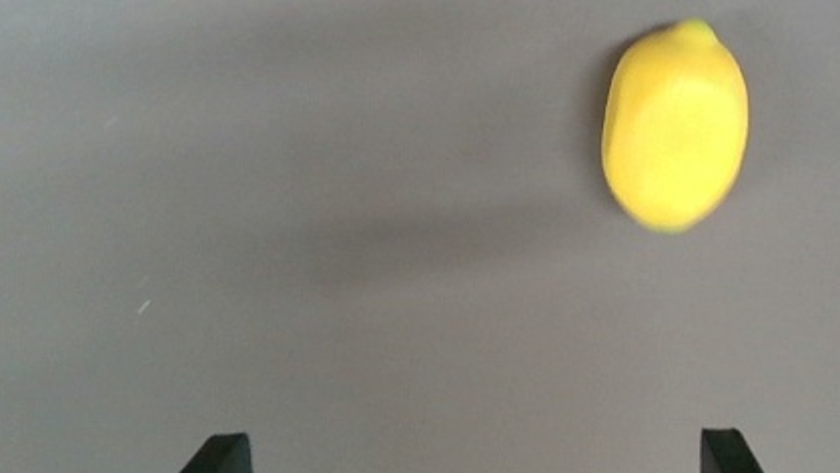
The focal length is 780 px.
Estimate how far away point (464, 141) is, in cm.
35.7
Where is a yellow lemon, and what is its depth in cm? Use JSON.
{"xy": [676, 121], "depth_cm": 31.1}
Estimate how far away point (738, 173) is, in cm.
36.1
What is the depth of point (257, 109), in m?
0.35
